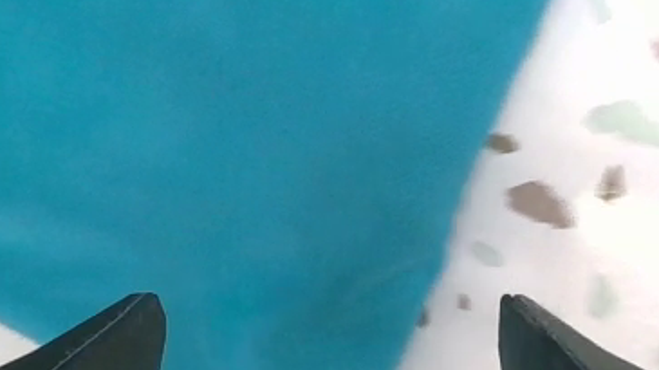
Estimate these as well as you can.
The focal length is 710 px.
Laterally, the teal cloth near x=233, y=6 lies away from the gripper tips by 3.2 cm left.
